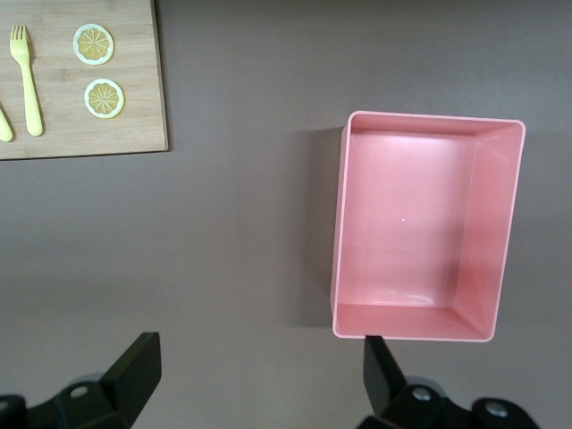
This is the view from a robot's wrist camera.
Horizontally, the salmon-pink bin at pixel [341, 224] is offset from the gripper to the right.
Measured along the approach axis, the fingertips are short of the salmon-pink bin at pixel [341, 224] by 317 mm.
